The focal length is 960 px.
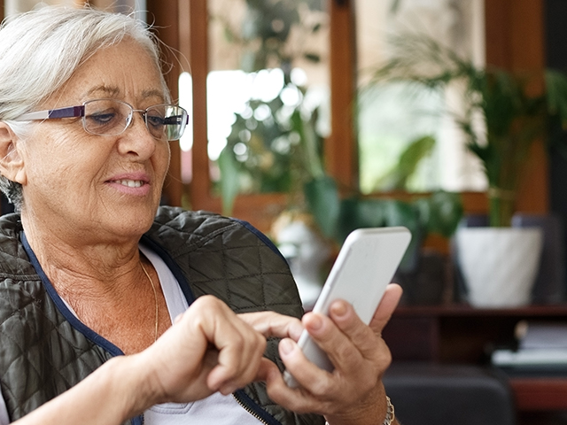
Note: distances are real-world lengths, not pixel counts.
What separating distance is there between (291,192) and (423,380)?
2.80 ft

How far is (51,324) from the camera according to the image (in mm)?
1144

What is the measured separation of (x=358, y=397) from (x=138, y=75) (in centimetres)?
50

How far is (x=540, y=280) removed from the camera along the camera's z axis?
280 cm

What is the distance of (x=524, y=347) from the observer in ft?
8.40

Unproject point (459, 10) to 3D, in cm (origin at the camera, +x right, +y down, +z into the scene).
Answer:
(54, -63, 302)

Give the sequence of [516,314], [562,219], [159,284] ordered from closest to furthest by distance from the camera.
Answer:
[159,284], [516,314], [562,219]

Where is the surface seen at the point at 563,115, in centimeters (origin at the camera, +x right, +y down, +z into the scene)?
(76, -26, 265)

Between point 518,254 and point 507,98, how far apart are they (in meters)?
0.45

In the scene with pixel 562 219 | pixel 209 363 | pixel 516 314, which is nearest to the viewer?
pixel 209 363

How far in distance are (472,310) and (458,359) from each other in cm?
33

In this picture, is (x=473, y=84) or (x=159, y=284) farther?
(x=473, y=84)

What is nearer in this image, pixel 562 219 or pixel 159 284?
pixel 159 284

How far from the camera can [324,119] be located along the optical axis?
120 inches

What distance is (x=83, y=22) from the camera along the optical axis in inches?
48.0

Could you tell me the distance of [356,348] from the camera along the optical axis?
101 centimetres

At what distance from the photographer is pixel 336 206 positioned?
2.72 m

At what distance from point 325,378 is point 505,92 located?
1.89m

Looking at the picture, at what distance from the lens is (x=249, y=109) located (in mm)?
2963

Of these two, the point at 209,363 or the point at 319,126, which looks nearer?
the point at 209,363

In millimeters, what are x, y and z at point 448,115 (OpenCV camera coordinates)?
(495, -291, 2922)

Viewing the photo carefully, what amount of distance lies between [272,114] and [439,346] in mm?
863

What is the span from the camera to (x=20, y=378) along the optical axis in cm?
106
